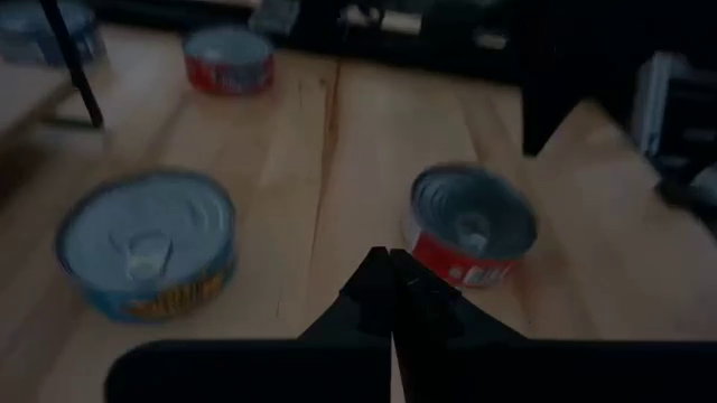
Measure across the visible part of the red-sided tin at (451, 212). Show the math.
Physical size ≈ 7.8 cm
Edge pixels: (414, 183), (515, 262)
Size in pixels = √((515 - 414)² + (262 - 183)²) = 128 px
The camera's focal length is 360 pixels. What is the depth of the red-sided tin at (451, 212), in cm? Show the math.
Distance from the camera = focal length · physical size / size in pixels = 360 · 7.8 / 128 = 21.9 cm
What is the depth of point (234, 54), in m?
0.335
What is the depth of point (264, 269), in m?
0.221
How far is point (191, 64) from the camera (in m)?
0.328
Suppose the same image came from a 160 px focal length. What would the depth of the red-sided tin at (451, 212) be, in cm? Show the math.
Distance from the camera = focal length · physical size / size in pixels = 160 · 7.8 / 128 = 9.8 cm
